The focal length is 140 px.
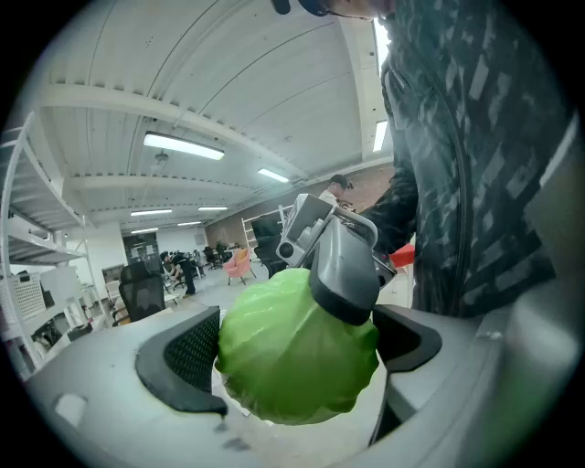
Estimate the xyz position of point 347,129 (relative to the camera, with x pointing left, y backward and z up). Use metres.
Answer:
(-1.097, -2.343, 2.192)

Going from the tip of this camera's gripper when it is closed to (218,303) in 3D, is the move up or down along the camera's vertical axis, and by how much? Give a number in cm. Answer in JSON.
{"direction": "down", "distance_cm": 134.1}

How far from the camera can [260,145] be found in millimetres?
2405

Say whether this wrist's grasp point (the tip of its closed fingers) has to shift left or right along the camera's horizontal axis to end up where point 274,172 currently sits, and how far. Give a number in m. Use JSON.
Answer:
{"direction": "left", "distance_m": 0.488}

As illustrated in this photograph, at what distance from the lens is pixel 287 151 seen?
2.88 m

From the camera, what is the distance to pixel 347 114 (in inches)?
75.13

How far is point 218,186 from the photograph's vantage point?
11.981ft

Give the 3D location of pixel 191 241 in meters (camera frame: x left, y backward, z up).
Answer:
(4.413, -5.099, -0.291)

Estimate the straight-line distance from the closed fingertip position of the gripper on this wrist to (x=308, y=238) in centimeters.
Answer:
6.4

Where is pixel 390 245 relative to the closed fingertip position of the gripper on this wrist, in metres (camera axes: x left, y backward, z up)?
(-0.192, -0.143, 0.032)

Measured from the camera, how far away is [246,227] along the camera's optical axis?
5.32 m

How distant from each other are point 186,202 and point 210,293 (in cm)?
338.1

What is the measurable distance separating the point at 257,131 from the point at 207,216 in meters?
4.55

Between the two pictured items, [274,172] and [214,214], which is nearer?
[274,172]

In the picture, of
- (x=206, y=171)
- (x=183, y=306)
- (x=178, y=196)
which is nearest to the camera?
(x=183, y=306)

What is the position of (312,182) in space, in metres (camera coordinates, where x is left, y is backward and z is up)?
(-0.580, -4.415, 1.760)

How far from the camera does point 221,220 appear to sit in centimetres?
563.6

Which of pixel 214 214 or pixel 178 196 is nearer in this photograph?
pixel 178 196

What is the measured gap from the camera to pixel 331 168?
14.003ft

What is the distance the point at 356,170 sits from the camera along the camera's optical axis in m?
3.95

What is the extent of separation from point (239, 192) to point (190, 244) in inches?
123.87

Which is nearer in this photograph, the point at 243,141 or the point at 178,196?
the point at 243,141

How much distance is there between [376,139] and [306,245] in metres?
3.30

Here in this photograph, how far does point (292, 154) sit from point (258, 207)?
2653 mm

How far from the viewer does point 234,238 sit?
17.675 ft

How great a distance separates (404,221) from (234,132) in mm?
2571

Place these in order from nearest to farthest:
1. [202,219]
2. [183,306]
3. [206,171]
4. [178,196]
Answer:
[183,306]
[206,171]
[178,196]
[202,219]
